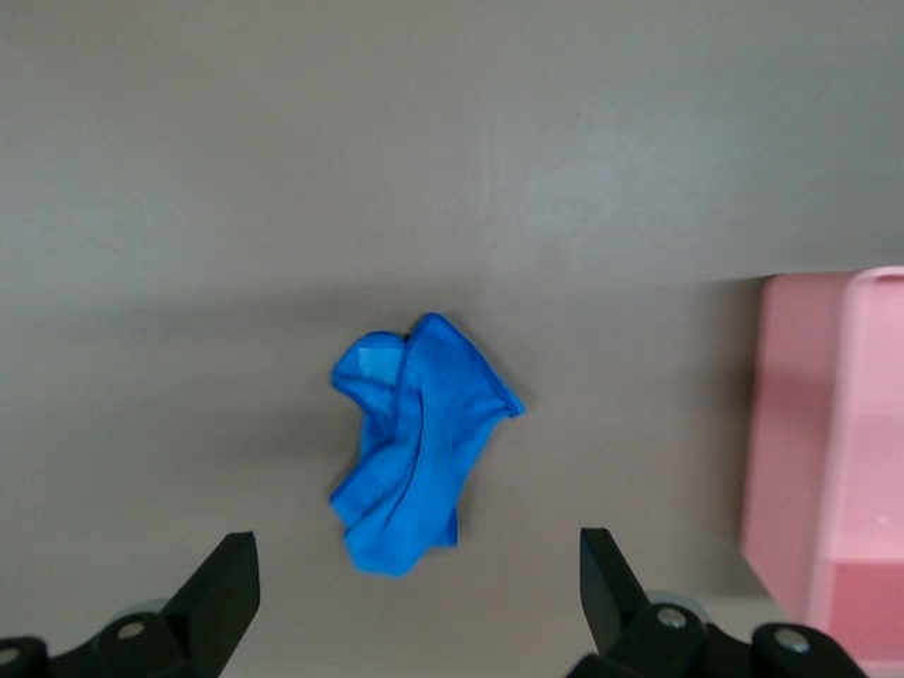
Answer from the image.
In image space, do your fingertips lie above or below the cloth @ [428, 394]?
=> In the 2D image, the fingertips are below the cloth @ [428, 394].
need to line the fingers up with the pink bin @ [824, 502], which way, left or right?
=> I'm going with right.
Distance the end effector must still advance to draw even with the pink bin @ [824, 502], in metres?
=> 0.139 metres from the fingertips.
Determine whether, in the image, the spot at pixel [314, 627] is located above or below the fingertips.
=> The spot at pixel [314, 627] appears below the fingertips in the image.
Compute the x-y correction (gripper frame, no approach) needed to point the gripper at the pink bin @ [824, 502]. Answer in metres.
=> It's 0.223 metres right and 0.049 metres down in the gripper's frame.
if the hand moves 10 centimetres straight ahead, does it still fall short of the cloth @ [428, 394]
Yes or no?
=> yes
